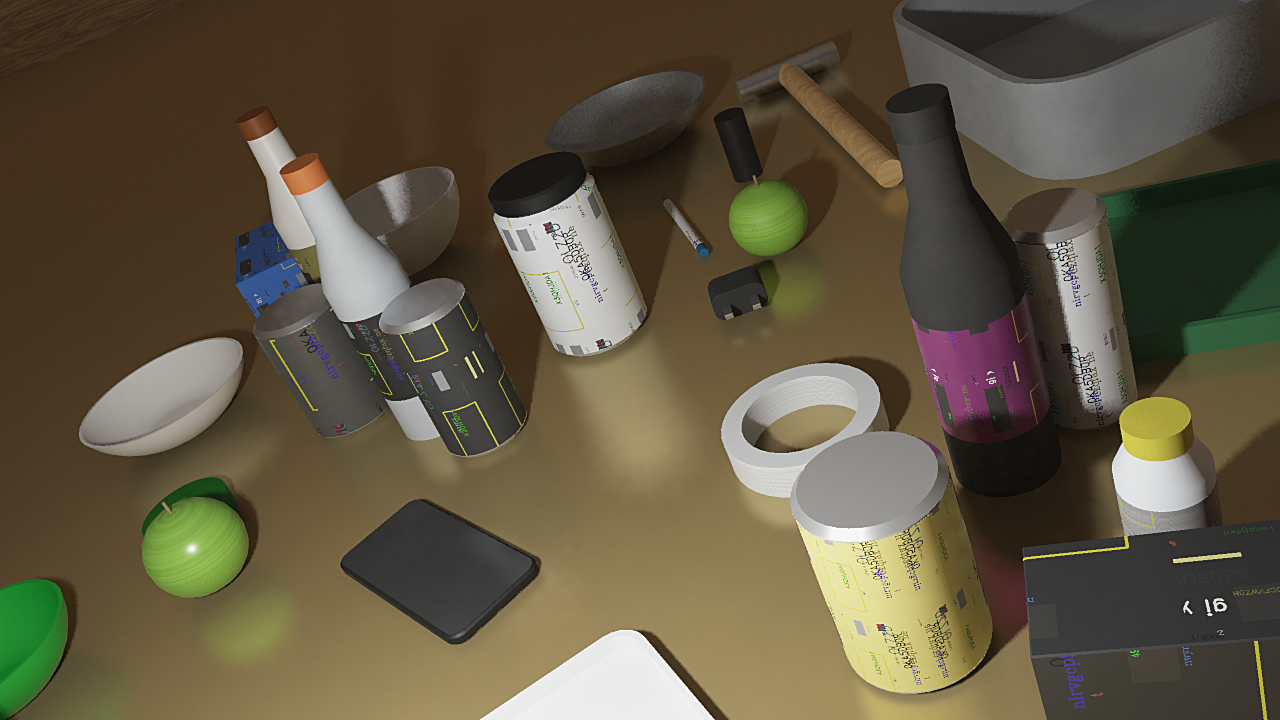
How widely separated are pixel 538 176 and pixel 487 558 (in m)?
0.297

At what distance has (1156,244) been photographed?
0.804m

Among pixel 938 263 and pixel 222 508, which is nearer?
pixel 938 263

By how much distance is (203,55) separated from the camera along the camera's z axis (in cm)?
257.8

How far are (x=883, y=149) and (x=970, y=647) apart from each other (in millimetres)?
548

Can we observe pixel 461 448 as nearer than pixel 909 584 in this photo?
No

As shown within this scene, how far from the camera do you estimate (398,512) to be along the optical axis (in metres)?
0.853

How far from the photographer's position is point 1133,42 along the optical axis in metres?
1.061

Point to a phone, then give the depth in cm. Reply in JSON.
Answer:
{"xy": [439, 570], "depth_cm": 78.0}

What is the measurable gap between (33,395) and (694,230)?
2.506ft

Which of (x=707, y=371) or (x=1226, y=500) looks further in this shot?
(x=707, y=371)

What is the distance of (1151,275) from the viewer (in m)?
0.779

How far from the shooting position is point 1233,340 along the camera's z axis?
27.46 inches

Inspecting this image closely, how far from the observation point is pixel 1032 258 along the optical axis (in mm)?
629

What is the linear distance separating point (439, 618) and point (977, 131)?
0.597 metres

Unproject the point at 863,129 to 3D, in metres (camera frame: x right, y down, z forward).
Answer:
(0.198, -0.204, 1.062)

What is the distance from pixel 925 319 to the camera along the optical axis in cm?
61.8

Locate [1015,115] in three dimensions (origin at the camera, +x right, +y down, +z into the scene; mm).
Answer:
(287, -187, 919)

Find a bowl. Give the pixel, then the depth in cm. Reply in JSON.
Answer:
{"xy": [628, 118], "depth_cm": 133.0}
